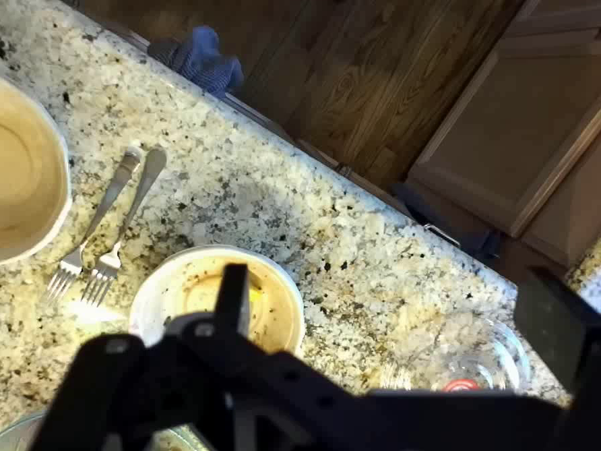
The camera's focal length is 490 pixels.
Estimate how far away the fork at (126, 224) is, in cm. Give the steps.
Physical size ≈ 21.1 cm
Endpoints: (89, 304), (162, 151)
Size in pixels = √((162 - 89)² + (304 - 151)²) = 170 px
Distance = focal length × physical size / size in pixels = 490 × 21.1 / 170 = 60.8 cm
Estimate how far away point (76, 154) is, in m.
0.553
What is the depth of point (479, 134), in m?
1.207
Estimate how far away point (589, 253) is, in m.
0.700
